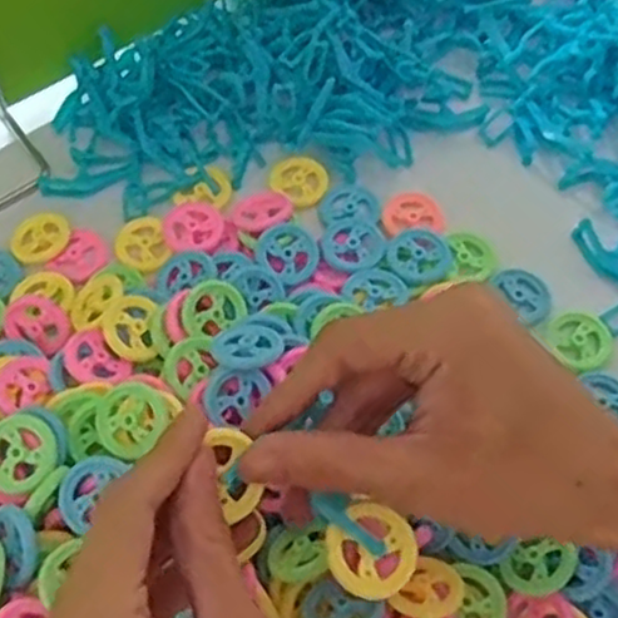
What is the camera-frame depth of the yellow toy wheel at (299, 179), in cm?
43.8
